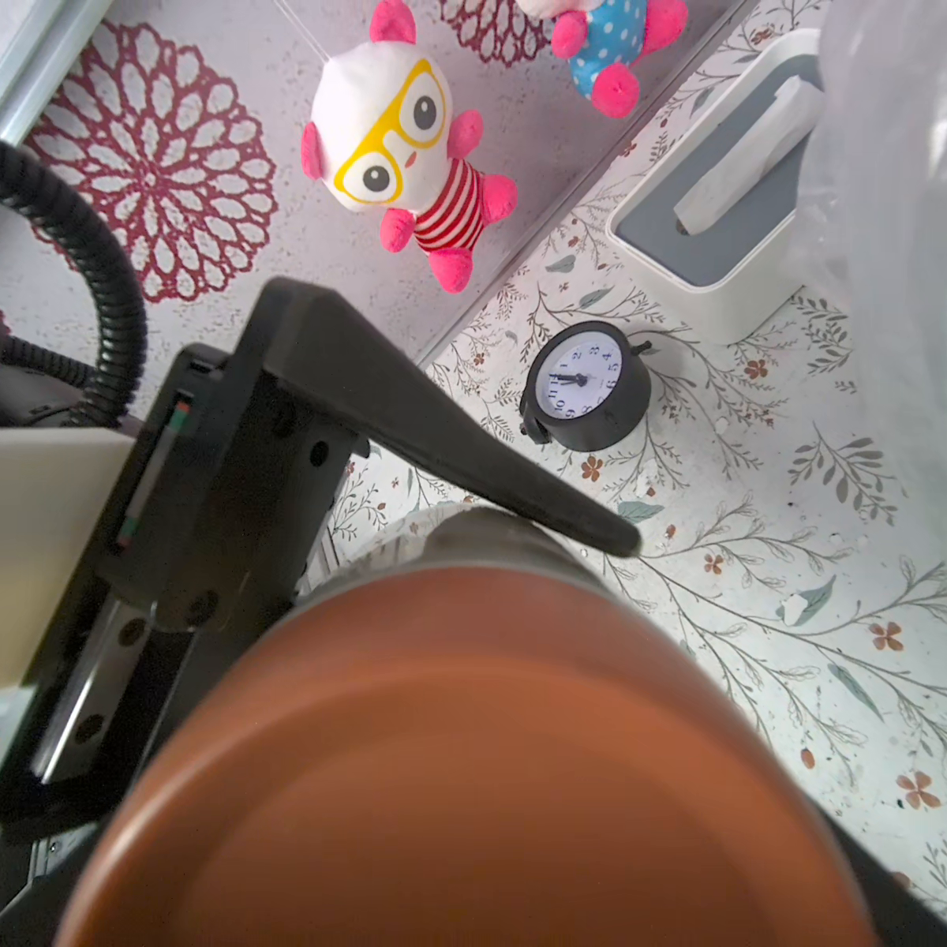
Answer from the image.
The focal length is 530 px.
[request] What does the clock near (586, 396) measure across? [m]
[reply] 0.093 m
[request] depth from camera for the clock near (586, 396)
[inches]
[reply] 15.2 in
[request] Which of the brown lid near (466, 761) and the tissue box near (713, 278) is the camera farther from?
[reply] The tissue box
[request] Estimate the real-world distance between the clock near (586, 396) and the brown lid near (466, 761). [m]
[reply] 0.348 m
